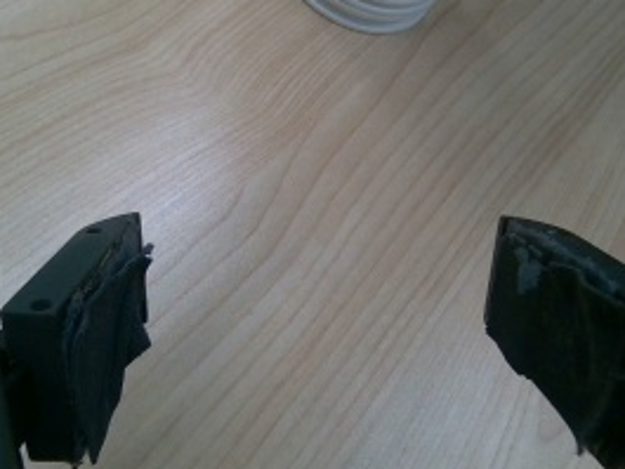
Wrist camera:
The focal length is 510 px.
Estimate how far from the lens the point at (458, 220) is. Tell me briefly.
7.8 inches or so.

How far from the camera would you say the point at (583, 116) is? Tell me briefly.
It's about 9.6 inches away.

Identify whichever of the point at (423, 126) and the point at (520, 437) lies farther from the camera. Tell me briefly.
Looks like the point at (423, 126).

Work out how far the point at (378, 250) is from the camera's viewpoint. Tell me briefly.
The depth is 7.1 inches.

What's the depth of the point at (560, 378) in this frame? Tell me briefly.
Estimated at 3.4 inches.

